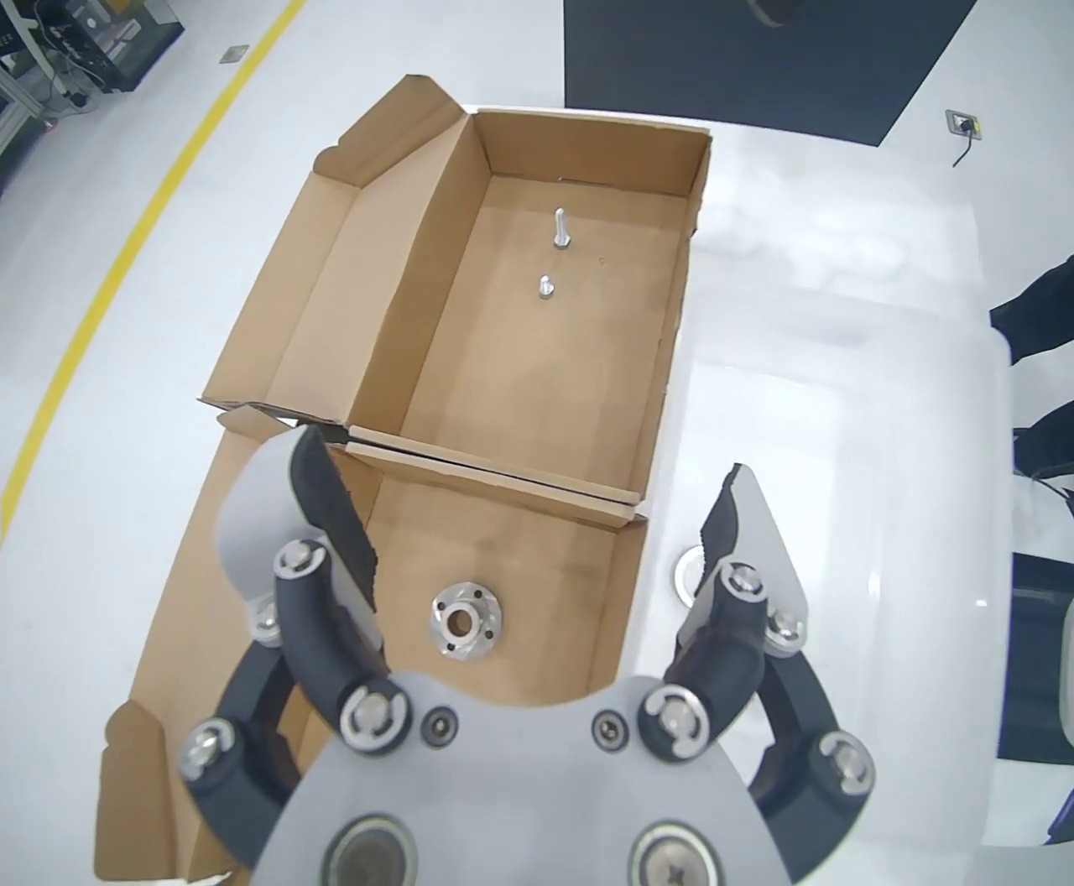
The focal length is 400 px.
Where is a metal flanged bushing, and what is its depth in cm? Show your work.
Location: (464, 619)
Endpoints: (465, 581), (465, 659)
Apparent size = 659 − 581 = 78 px
Physical size ≈ 5.6 cm
Depth = focal length × physical size / apparent size = 400 × 5.6 / 78 = 28.7 cm
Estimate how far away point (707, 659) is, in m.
0.070
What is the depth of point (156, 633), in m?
0.408
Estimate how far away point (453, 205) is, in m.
0.361
